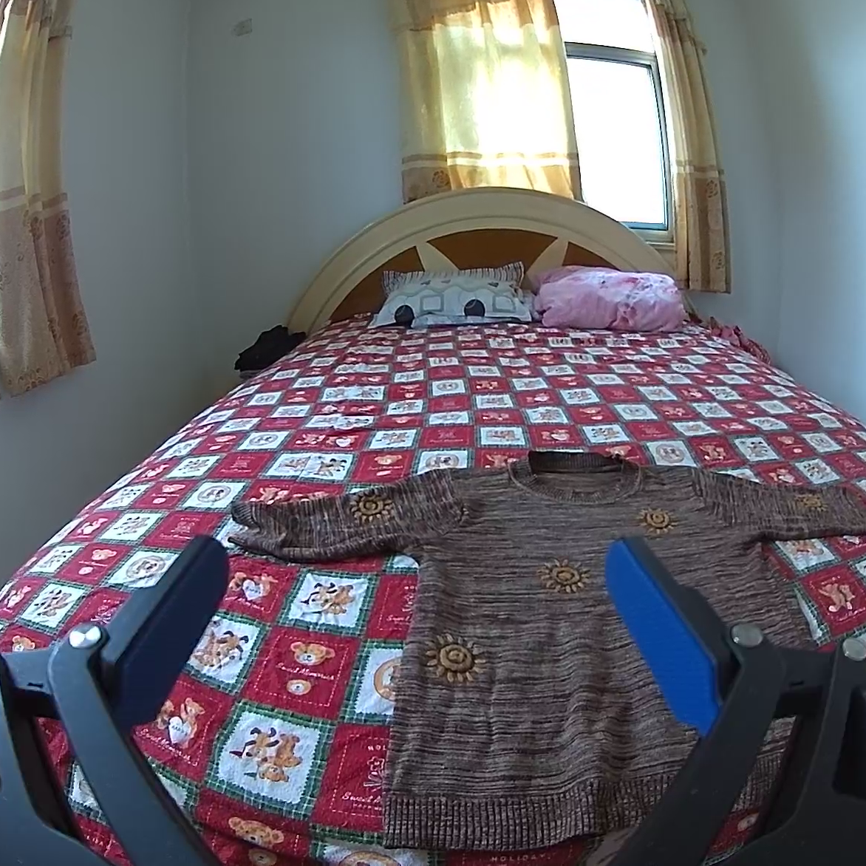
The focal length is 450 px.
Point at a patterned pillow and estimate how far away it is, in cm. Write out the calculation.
Position in the image: (457, 298)
Opposite edges: (383, 301), (526, 292)
Span in pixels = sqrt((526 - 383)**2 + (301 - 292)**2) = 143 px
Real span ~ 56.7 cm
Distance = focal length * real span / span in pixels = 450 * 56.7 / 143 = 178.4 cm
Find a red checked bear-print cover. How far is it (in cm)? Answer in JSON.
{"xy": [309, 615], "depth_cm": 41.3}
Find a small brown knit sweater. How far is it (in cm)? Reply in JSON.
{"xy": [546, 615], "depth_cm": 38.5}
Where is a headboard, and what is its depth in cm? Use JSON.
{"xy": [487, 216], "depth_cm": 180.5}
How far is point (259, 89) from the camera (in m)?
1.73
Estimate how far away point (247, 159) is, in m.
1.86
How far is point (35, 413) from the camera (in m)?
1.07
